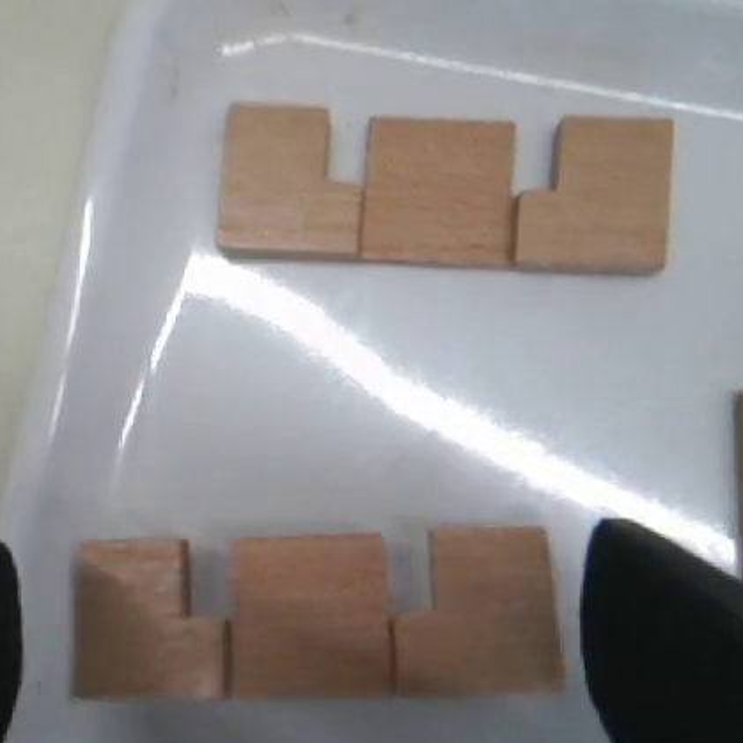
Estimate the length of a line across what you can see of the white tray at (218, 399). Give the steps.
Physical size ≈ 12.2 cm
Edges: (25, 425), (731, 425)
Apparent size = 731 − 25 = 706 px
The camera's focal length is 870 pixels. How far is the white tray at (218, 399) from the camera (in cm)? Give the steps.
Depth = focal length × physical size ÷ apparent size = 870 × 12.2 ÷ 706 = 15.0 cm
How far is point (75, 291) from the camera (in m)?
0.16
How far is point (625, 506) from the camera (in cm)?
14.9
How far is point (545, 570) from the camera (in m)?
0.14
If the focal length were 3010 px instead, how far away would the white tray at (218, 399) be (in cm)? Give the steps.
Depth = focal length × physical size ÷ apparent size = 3010 × 12.2 ÷ 706 = 52.0 cm
